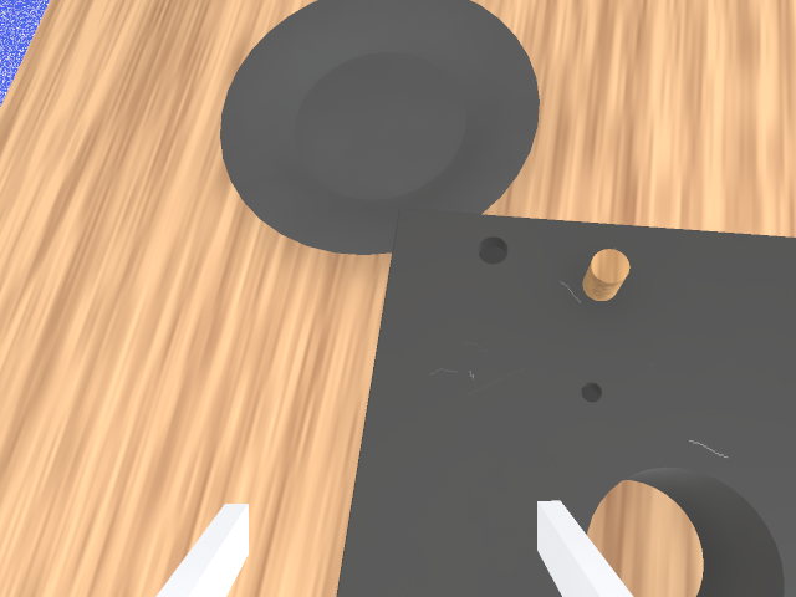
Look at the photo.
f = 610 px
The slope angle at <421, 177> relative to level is 0°.
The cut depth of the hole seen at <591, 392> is 0.007 m.
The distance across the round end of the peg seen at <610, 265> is 0.011 m.
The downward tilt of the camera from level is 69°.
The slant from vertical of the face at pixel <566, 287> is 90°.
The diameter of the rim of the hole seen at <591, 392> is 0.006 m.
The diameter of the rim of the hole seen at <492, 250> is 0.010 m.
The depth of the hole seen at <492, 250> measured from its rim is 0.008 m.
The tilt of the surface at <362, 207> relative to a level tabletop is 27°.
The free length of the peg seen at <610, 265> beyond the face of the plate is 0.016 m.
